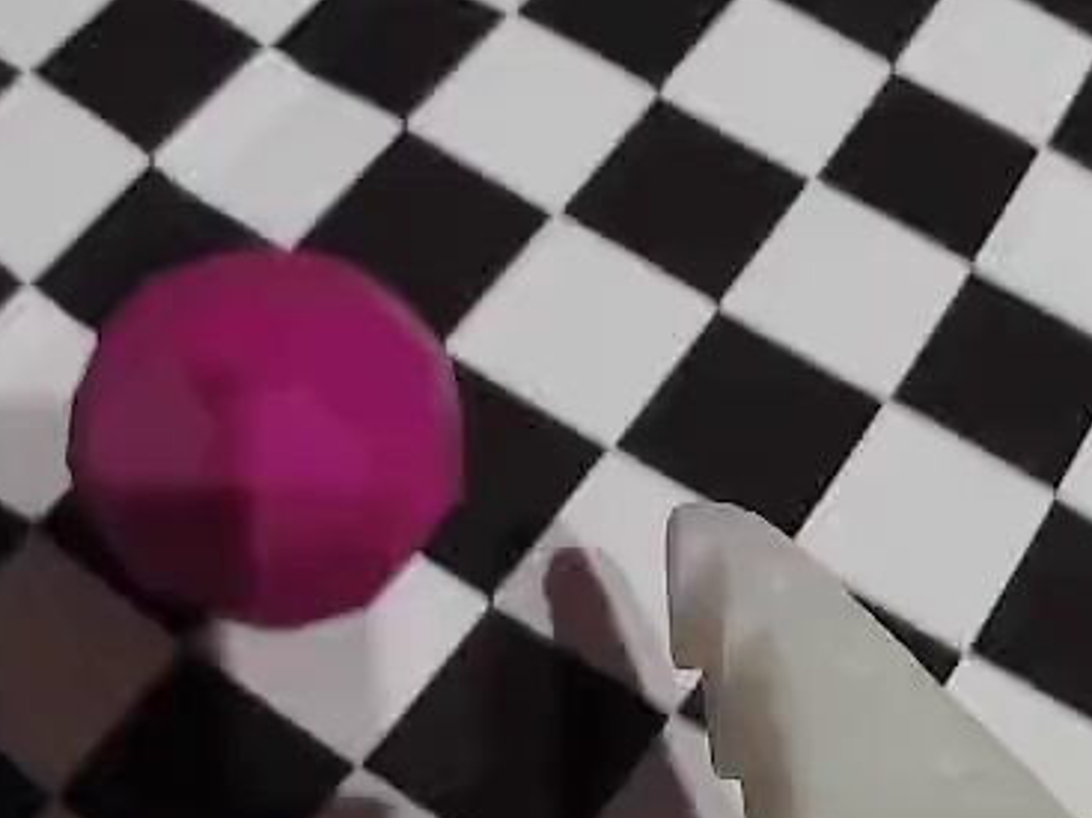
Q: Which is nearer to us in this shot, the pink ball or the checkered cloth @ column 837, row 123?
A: The pink ball.
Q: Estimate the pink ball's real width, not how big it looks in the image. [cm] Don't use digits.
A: Three centimetres.
